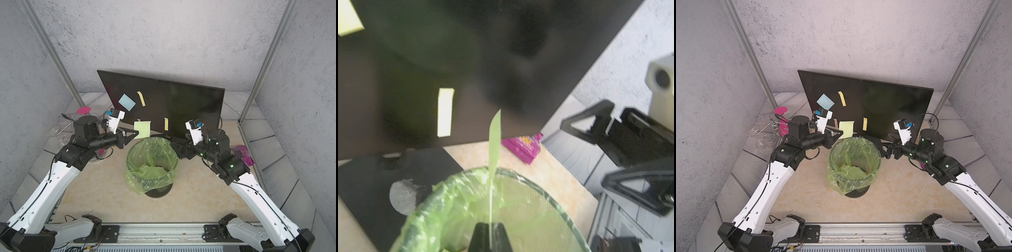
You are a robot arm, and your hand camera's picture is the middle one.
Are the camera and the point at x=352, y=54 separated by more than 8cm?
yep
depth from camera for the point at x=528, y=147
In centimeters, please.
65.5
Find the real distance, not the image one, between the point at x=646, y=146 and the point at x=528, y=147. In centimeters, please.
42.3
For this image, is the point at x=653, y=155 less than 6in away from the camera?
nope
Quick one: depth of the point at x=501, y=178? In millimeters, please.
263
